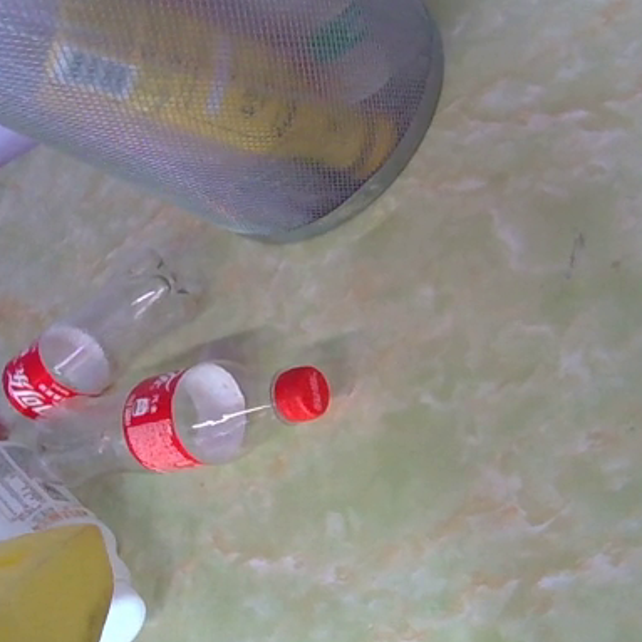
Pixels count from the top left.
**Along the approach direction, how far must the gripper still advance to reach the red label at 156,446?
a. 503 mm
b. 240 mm**
b

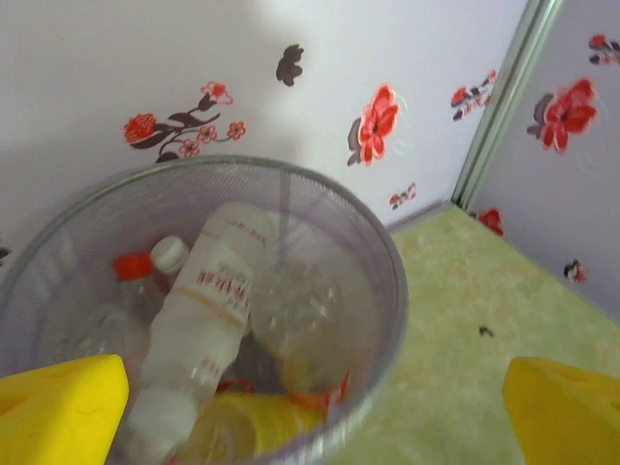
**Along the approach direction, how far must the gripper still advance to reach the bottle at 197,329?
a. 583 mm
b. 276 mm
c. 131 mm**
c

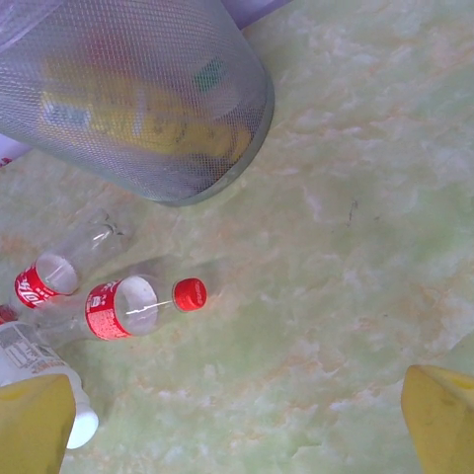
**Along the approach direction, how far must the gripper still advance to reach the red label at 101,315?
a. 1167 mm
b. 537 mm
c. 247 mm
d. 2536 mm**
c

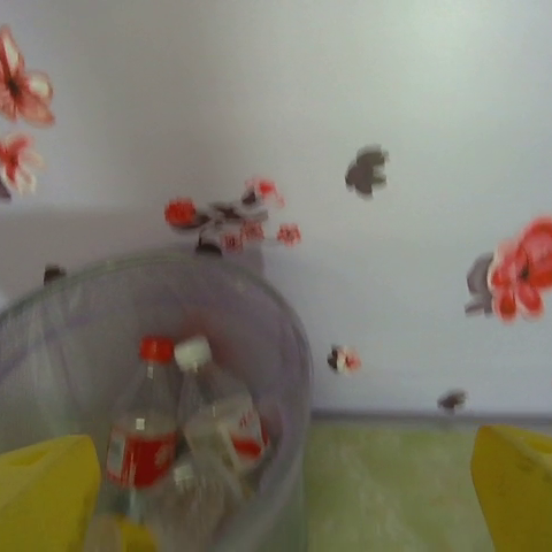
**Along the approach direction, how far must the gripper still advance to reach the bin at 44,370?
a. 108 mm
b. 159 mm
c. 235 mm**
c

